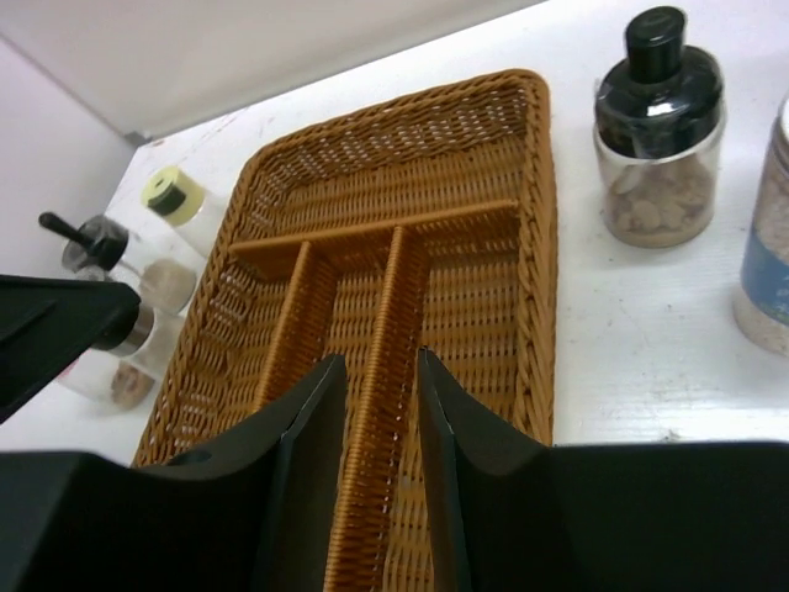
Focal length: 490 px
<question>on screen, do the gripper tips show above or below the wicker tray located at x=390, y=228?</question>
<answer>In the 2D image, the gripper tips are below the wicker tray located at x=390, y=228.</answer>
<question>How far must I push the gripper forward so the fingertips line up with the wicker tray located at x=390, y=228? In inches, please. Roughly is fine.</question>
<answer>The wicker tray located at x=390, y=228: 7 inches.</answer>
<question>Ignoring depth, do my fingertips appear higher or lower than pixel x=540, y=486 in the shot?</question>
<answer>The fingertips are higher in the shot.</answer>
